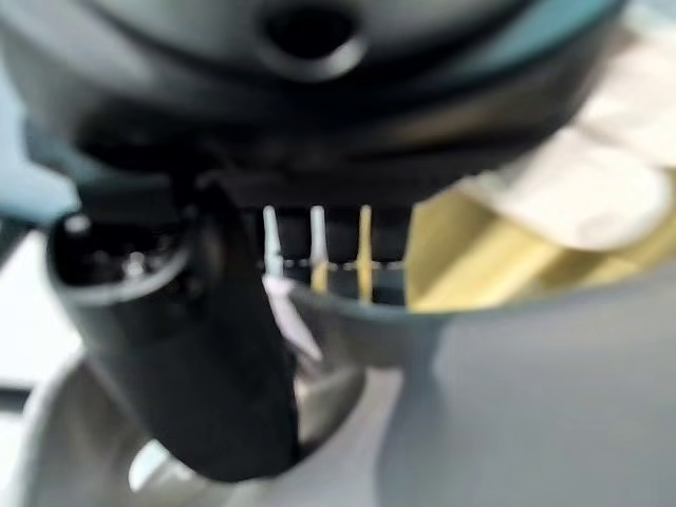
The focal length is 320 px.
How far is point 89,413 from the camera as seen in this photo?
101 millimetres

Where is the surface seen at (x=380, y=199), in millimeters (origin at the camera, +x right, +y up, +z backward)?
(10, 14, -68)

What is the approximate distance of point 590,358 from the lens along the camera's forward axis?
77 millimetres

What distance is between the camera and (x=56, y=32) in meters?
0.038

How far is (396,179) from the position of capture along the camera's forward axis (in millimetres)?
60

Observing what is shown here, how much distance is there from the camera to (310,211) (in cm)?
13.1

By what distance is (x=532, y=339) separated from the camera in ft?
0.268

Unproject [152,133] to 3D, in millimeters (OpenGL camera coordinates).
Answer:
(-28, 20, -49)

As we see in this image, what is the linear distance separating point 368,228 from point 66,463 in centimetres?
12.5

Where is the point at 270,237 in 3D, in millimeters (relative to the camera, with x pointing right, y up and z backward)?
(-27, 11, -132)

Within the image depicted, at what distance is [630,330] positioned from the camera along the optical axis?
0.077 meters

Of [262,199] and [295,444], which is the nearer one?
[262,199]

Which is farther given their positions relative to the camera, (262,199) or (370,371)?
(370,371)

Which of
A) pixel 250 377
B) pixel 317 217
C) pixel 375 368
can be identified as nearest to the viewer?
pixel 250 377

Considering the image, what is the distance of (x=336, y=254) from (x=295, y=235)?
0.063 ft

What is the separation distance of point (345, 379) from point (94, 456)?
8.5cm

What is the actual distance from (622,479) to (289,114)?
0.092 m

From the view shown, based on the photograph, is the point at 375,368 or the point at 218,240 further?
the point at 375,368

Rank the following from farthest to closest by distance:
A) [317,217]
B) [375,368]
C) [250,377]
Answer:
[317,217] → [375,368] → [250,377]

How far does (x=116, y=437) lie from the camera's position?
107 mm

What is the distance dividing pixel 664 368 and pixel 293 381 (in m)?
0.088

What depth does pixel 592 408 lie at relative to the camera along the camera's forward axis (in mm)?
72
